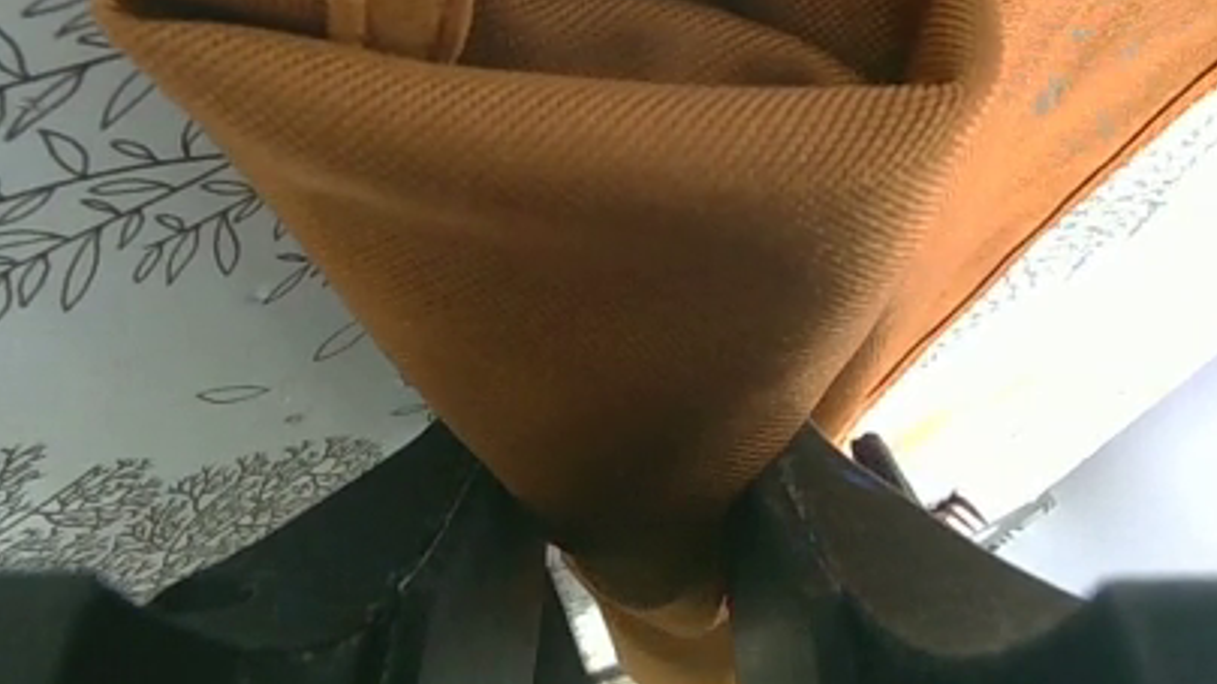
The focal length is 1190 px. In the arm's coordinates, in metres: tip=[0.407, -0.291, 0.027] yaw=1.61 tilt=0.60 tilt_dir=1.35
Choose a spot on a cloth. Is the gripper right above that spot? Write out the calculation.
Cloth: pixel (667, 13)
Spot straight below the gripper: (595, 323)
Offset right in the image ≈ 0.003 m
Offset up in the image ≈ 0.067 m
Image right, in the arm's axes = (cos(yaw), sin(yaw)) = (cos(1.61), sin(1.61)) = (-0.039, 0.999)
Image up, in the arm's axes = (-sin(yaw), cos(yaw)) = (-0.999, -0.039)
Move = offset right × image right + offset up × image up = 0.003 × (-0.039, 0.999) + 0.067 × (-0.999, -0.039) = (-0.067, 0.000) m
Goal = tip + move = (0.407, -0.291) + (-0.067, 0.000) = (0.340, -0.291) m
Length of the move = √((-0.067)² + 0.000²) = 0.067 m
Lined up (within 0.02 m)? 0.067 ≥ 0.02, so no
